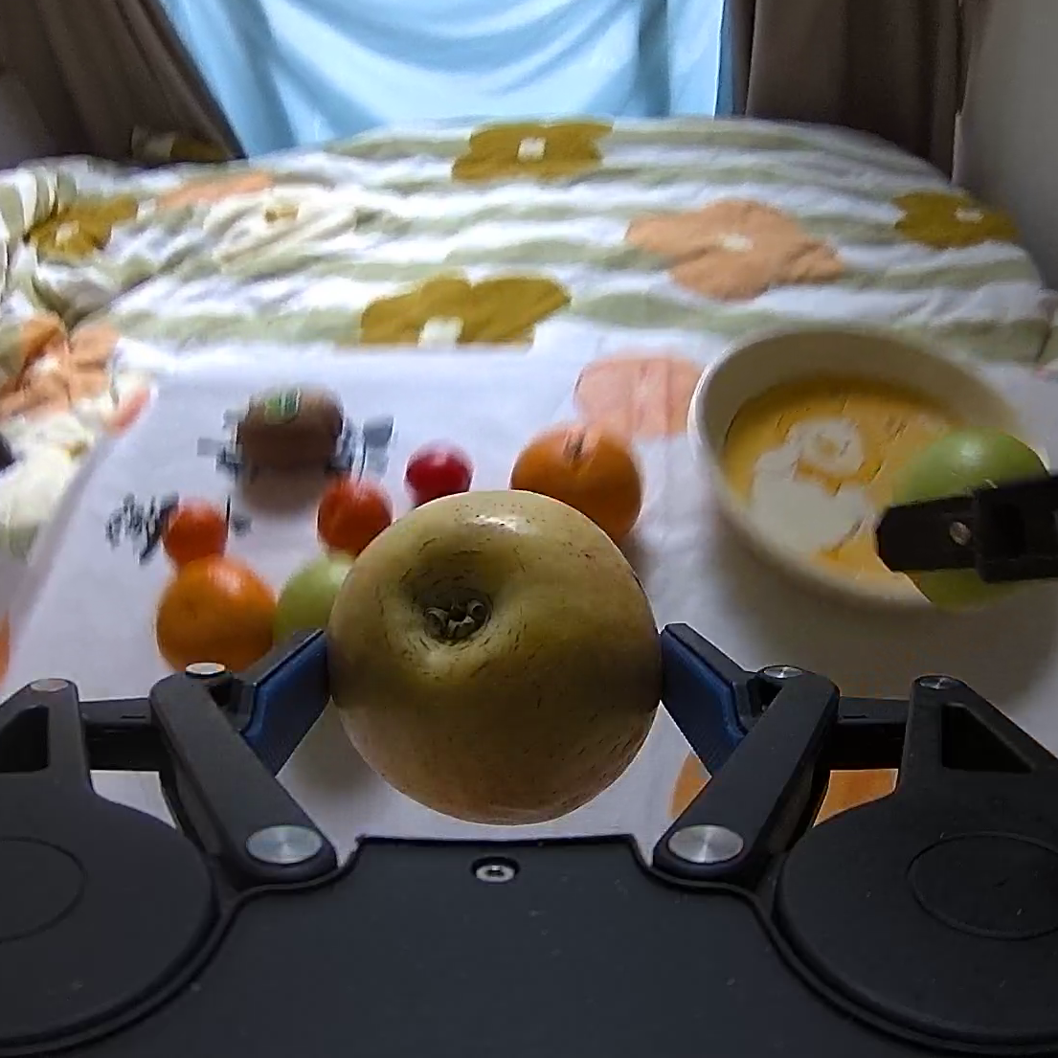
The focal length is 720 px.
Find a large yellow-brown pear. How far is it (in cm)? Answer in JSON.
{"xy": [494, 636], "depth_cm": 11.7}
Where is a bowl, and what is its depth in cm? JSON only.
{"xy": [728, 397], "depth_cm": 37.5}
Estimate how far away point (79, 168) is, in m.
1.299
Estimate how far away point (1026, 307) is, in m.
0.692
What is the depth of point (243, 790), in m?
0.070
